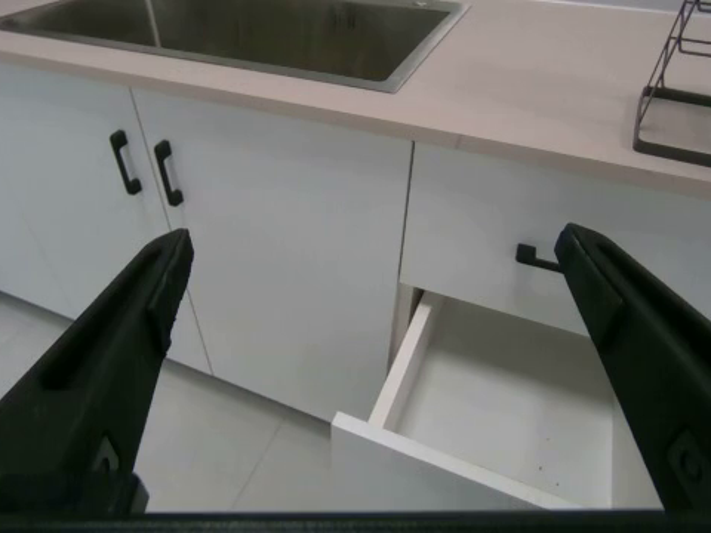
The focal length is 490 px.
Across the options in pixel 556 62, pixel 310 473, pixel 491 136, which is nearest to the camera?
pixel 491 136

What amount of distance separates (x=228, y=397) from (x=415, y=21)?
862mm

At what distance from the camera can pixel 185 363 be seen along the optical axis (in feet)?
3.427

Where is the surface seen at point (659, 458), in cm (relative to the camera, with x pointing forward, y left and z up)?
(9.3, -5.8, -3.6)

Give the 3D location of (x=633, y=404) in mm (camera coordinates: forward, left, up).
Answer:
(102, -58, -29)

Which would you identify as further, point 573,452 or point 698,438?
point 573,452

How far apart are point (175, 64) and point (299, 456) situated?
771mm

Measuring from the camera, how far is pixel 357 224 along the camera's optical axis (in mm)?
641

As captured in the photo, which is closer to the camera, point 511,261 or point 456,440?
point 511,261

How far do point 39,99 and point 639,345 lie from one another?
87.2cm

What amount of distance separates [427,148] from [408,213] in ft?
0.305

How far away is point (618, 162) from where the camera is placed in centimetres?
46.4

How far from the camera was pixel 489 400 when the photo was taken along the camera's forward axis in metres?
0.745

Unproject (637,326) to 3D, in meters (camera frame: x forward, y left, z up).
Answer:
(0.101, -0.058, -0.012)

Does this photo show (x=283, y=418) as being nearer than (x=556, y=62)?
No

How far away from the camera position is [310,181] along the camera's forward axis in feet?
2.055

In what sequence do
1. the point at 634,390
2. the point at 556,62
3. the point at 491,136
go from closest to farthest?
the point at 634,390 → the point at 491,136 → the point at 556,62

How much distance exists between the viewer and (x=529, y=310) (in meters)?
0.622

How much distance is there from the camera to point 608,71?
66.4cm

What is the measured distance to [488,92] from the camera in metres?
0.594

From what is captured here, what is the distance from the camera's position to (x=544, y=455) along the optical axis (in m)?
0.684

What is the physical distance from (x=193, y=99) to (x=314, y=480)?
75.1cm

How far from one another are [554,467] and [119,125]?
0.782 meters
